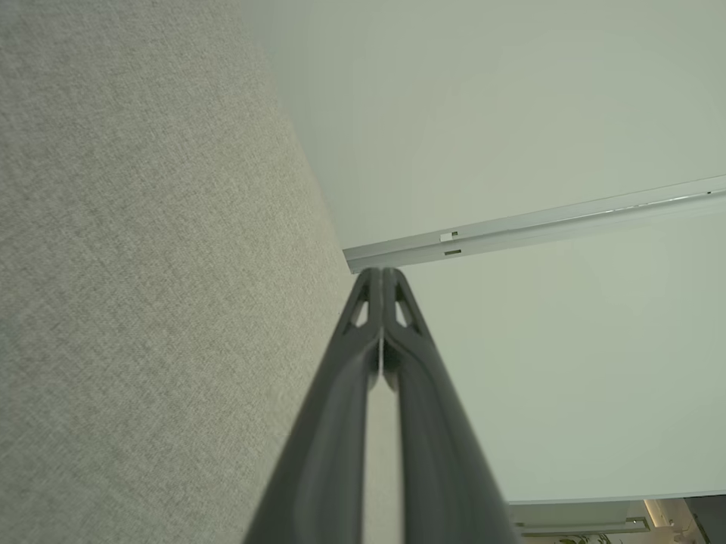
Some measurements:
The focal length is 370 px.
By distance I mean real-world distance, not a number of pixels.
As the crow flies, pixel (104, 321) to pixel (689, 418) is 123.5 centimeters.
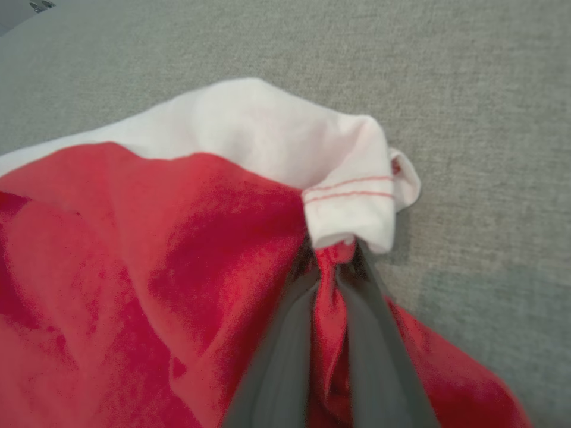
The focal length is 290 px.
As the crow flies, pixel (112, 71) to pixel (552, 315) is 23.9 centimeters.
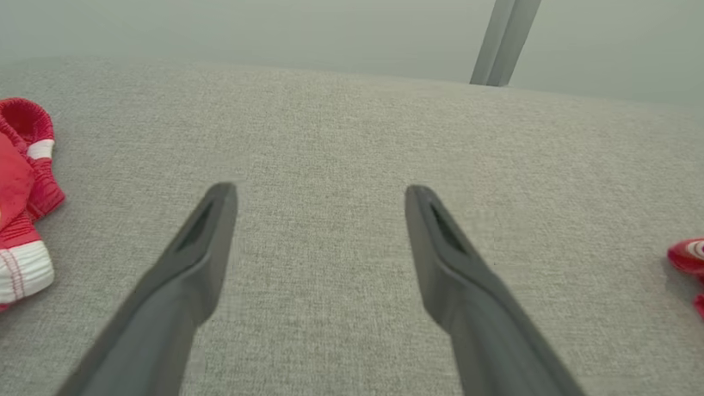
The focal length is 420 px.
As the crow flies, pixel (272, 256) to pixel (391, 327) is 6.6 centimeters.
